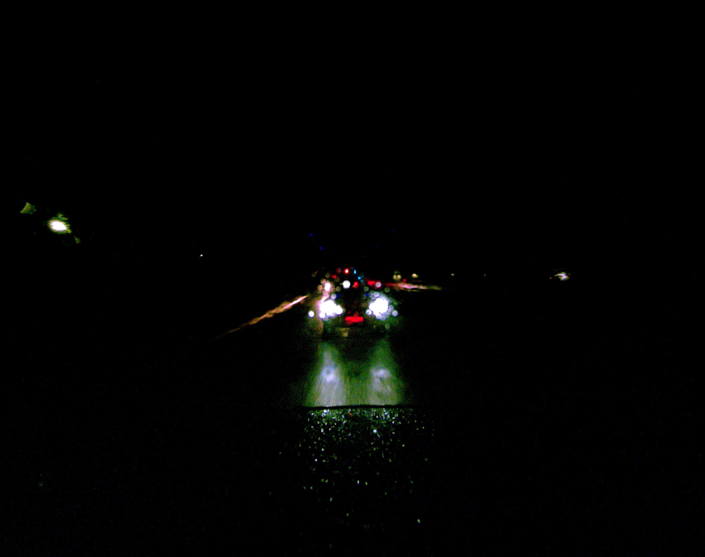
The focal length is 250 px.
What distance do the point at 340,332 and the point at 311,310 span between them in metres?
7.65

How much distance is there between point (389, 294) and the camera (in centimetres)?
2448

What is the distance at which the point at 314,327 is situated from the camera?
905 cm

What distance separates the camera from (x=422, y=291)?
27.5 metres

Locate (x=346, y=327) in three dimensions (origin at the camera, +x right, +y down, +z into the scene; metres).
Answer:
(-0.22, 1.26, 6.78)

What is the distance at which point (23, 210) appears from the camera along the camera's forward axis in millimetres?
26560

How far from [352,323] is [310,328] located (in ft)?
8.97

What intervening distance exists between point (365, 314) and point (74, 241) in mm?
60263

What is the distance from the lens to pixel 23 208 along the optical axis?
26239mm

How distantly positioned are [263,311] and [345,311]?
7.76 meters

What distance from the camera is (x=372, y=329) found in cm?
828

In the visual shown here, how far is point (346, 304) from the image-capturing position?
7.08 m

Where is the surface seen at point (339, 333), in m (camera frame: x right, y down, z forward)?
(-0.41, 1.47, 6.99)

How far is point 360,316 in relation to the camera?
6984 millimetres

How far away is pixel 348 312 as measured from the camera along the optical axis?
680 cm

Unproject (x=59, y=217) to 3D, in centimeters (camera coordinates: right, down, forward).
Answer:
(-5115, -1106, 4299)
